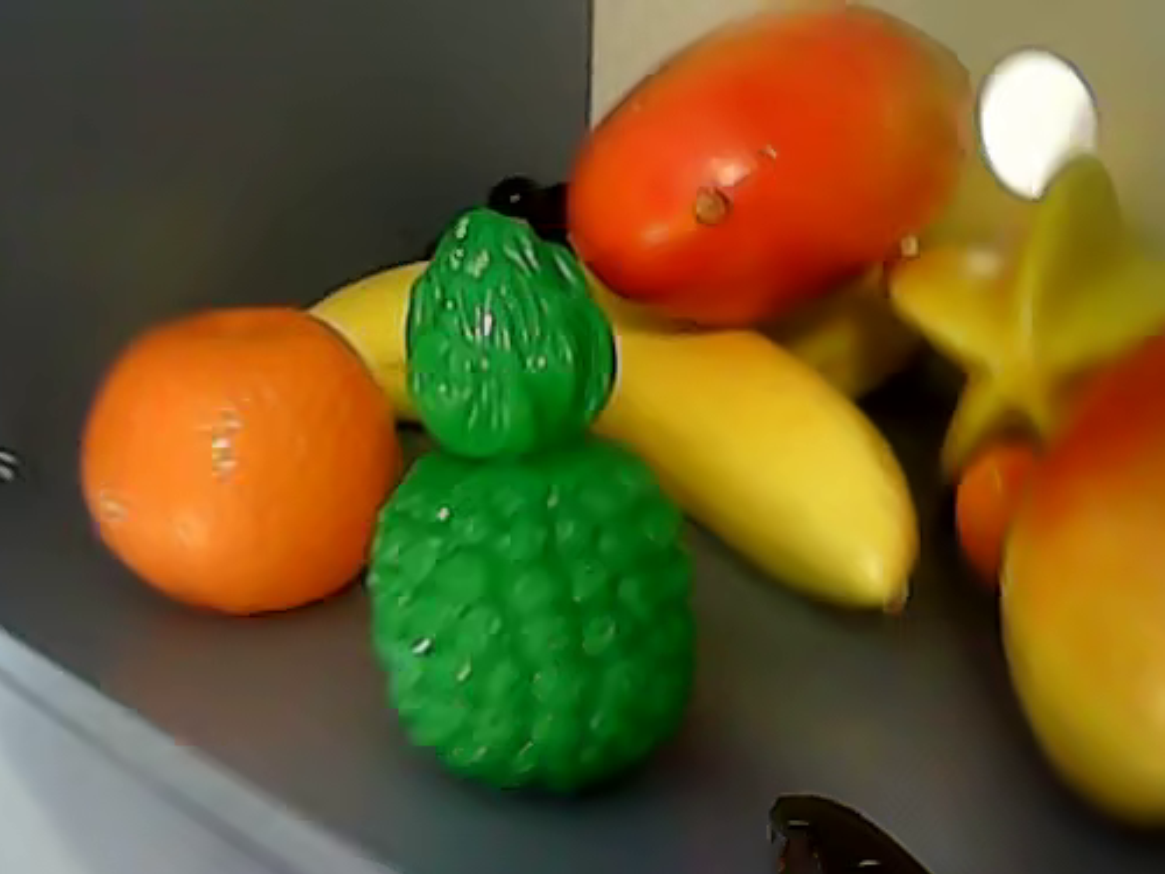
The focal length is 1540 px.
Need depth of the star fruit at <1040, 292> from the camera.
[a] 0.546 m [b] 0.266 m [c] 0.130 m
b

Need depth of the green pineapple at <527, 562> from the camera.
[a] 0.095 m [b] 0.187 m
b

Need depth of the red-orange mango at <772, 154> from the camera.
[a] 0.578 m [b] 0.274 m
b

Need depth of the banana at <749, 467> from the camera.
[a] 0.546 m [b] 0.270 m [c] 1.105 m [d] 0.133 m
b

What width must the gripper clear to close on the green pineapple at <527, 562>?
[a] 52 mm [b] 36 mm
b

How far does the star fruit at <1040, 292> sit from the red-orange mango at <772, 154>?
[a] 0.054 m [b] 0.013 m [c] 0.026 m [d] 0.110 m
a

